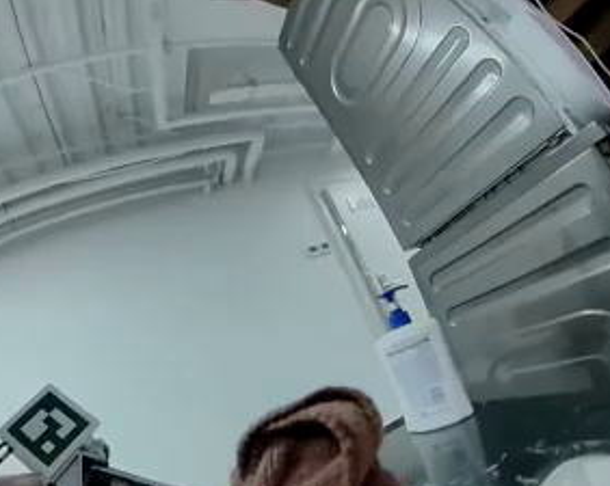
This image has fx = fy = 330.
Could you tell me how far apart the spot at pixel column 234, row 355 and the spot at pixel column 364, row 320 really are? Reply in plain English. -> The distance is about 3.4 feet.
How far away does the spot at pixel column 234, row 355 sit from the point where this was shot? Reply in plain English. -> Roughly 6.5 feet from the viewpoint.
Work out how far the spot at pixel column 63, row 100 is from the camera's viewpoint. Reply in plain English. -> That's 5.6 feet.
